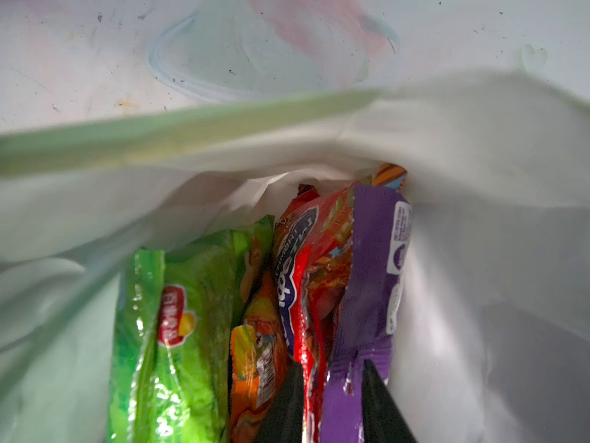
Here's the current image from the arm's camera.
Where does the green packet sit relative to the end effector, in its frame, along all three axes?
Left by 2.2 in, then down by 0.2 in, then back by 0.4 in
